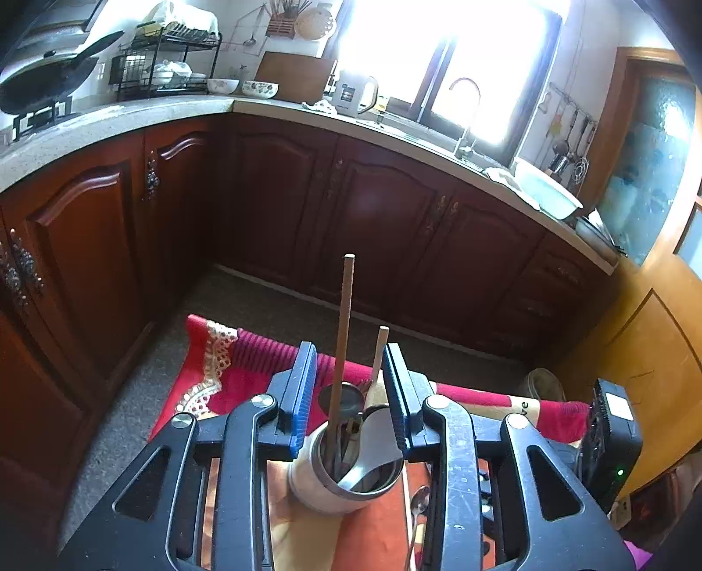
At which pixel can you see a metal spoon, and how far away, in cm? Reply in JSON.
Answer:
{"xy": [419, 505], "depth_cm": 26.4}

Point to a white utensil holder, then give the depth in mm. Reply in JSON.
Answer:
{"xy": [334, 488], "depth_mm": 177}

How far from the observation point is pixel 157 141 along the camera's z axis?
0.481 m

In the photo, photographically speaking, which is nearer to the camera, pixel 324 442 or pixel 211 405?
pixel 324 442

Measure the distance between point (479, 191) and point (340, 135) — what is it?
0.486m

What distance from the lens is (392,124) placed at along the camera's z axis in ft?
3.792

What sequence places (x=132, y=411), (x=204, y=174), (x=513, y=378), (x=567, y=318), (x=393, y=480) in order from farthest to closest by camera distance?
(x=513, y=378) → (x=567, y=318) → (x=204, y=174) → (x=132, y=411) → (x=393, y=480)

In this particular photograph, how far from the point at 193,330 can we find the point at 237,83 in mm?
1158

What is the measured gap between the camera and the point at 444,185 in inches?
31.27

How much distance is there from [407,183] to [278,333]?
72.8 cm

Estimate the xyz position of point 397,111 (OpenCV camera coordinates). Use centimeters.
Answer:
(26.2, -91.7, 117.6)

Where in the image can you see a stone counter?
(132, 119)

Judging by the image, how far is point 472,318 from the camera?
109.8 cm

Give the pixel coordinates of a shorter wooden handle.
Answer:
(378, 356)

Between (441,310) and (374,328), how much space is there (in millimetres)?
308

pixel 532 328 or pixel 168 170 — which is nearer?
pixel 168 170

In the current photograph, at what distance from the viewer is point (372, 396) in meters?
0.221

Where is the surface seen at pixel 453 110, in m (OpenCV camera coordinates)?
(0.549, -0.920, 1.109)

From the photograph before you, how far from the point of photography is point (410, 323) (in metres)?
1.188

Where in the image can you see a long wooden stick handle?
[345, 334]

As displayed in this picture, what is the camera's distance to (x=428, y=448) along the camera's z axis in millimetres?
68

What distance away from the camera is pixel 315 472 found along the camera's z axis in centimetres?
18.8

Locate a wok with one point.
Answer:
(44, 84)
